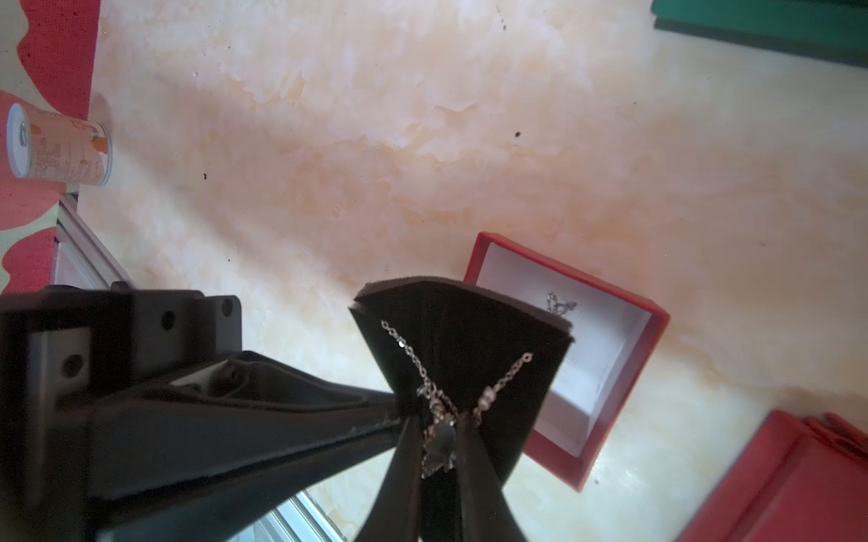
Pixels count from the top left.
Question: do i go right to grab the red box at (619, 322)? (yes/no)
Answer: yes

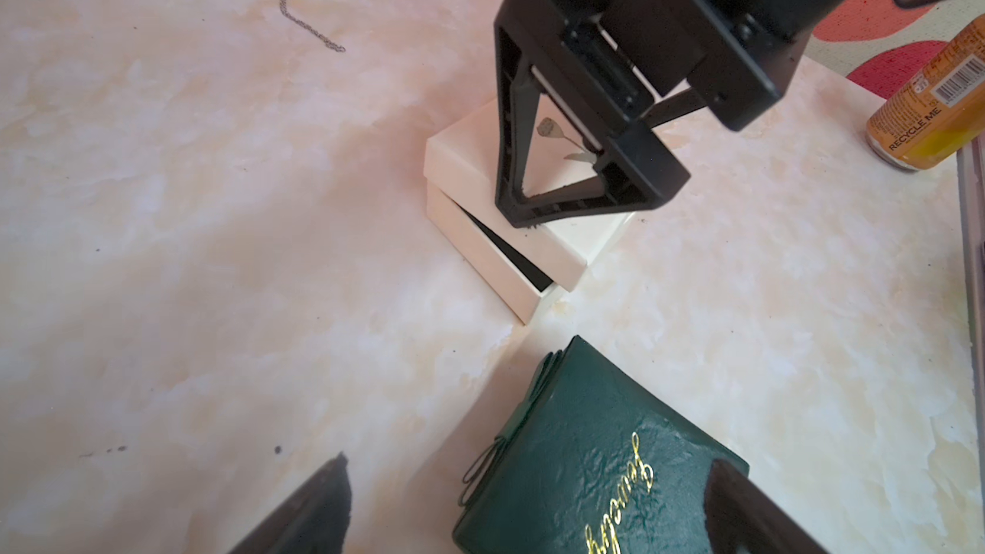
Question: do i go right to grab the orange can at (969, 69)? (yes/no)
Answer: yes

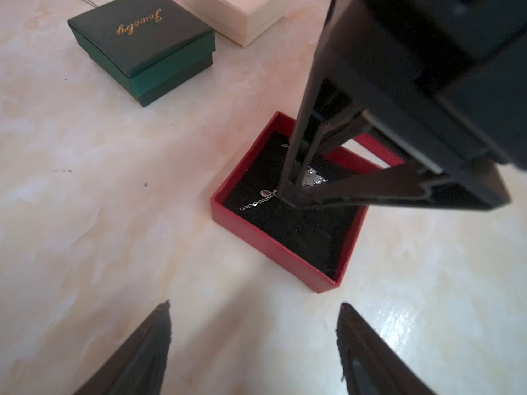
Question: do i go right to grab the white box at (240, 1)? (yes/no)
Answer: no

